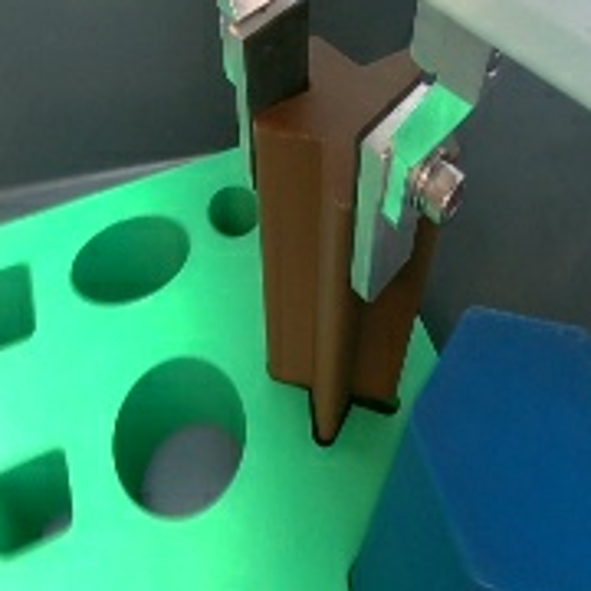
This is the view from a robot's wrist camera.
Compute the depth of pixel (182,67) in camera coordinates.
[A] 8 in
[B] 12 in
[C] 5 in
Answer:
[B]
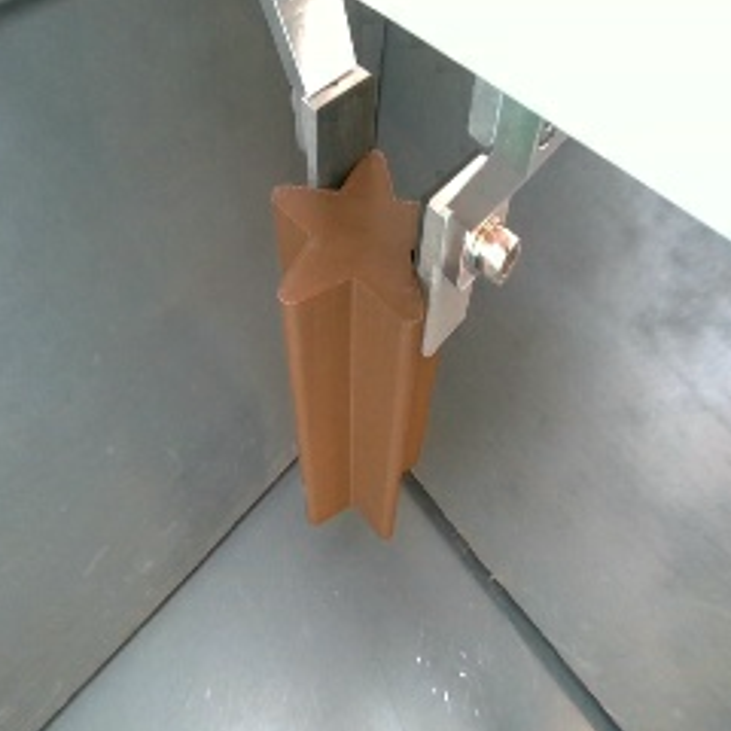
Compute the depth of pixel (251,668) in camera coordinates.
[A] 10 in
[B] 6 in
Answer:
[A]
